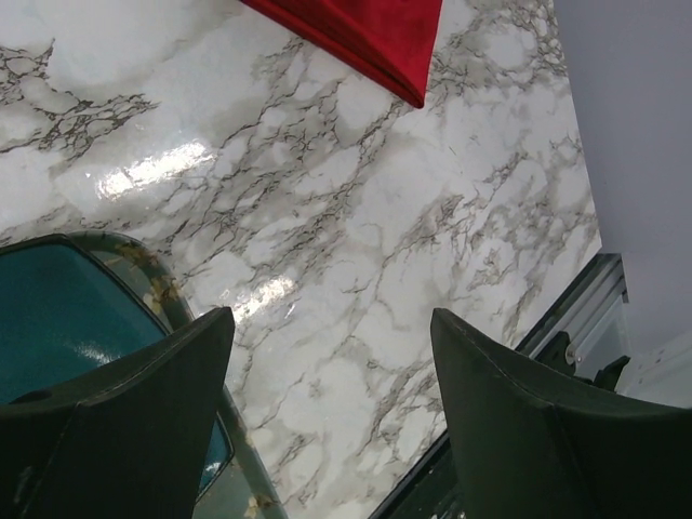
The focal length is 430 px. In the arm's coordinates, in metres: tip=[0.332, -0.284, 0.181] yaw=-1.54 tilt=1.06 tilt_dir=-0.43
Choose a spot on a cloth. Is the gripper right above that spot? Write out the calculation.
Cloth: at (383, 38)
Spot straight below the gripper: (186, 298)
Error right in the image: about 0.156 m
Error up in the image: about 0.217 m
Image right, in the arm's axes = (cos(yaw), sin(yaw)) = (cos(-1.54), sin(-1.54)) = (0.031, -1.000)
Image up, in the arm's axes = (-sin(yaw), cos(yaw)) = (1.000, 0.031)
Move = error right * image right + error up * image up = 0.156 * (0.031, -1.000) + 0.217 * (1.000, 0.031) = (0.222, -0.149) m
Goal = tip + move = (0.332, -0.284) + (0.222, -0.149) = (0.554, -0.433) m
Length of the move = sqrt(0.222^2 + (-0.149)^2) = 0.267 m
Lined up (within 0.02 m)? 0.267 >= 0.02, so no
